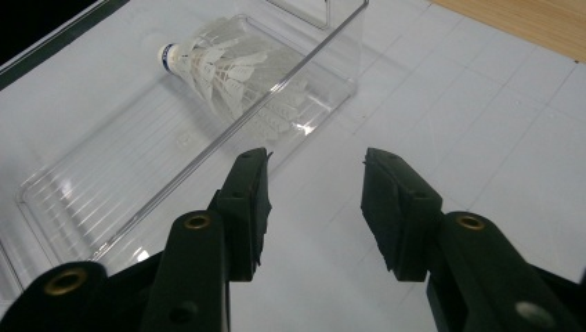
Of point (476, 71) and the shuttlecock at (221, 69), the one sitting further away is point (476, 71).
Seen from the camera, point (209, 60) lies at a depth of twenty centimetres.
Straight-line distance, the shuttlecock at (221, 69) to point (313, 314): sixteen centimetres.
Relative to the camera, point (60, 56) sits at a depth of thirty-one centimetres.
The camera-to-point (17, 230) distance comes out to twenty-three centimetres.
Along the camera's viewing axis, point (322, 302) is eighteen centimetres out.
